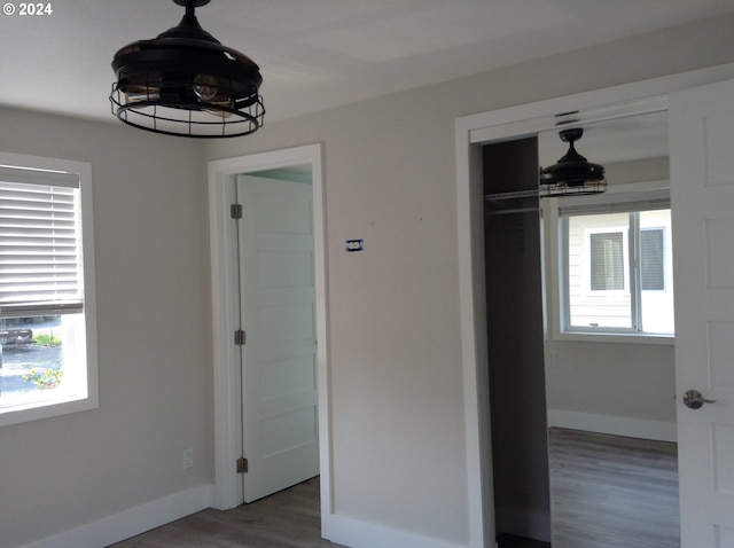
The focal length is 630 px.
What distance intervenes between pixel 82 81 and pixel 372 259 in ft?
5.38

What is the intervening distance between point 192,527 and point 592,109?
3.24 m

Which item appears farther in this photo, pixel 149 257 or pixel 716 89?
pixel 149 257

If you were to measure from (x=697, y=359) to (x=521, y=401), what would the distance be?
1.11 metres

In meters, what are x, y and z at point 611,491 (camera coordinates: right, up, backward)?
(1.16, -1.03, -3.01)

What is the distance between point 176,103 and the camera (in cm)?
175

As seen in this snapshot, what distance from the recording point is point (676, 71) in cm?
251

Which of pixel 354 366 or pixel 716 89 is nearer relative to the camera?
pixel 716 89

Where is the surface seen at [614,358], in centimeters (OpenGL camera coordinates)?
(113, -39, -290)

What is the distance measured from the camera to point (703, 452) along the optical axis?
7.82 ft

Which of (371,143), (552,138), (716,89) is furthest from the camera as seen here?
(371,143)

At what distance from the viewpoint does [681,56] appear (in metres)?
2.50

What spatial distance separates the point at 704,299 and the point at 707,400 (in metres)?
0.38

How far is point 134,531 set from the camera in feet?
12.4

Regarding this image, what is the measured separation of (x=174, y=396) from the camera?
13.3 feet

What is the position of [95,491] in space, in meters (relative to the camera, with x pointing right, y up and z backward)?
(-1.54, -1.24, -3.61)

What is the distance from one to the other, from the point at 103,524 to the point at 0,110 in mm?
2334

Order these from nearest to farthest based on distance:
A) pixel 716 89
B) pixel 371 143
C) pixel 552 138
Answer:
pixel 716 89
pixel 552 138
pixel 371 143

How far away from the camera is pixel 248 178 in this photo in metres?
4.26

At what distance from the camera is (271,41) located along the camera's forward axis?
2492 mm

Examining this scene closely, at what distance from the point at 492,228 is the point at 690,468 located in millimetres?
1537

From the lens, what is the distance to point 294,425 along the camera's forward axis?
179 inches

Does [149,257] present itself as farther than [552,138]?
Yes
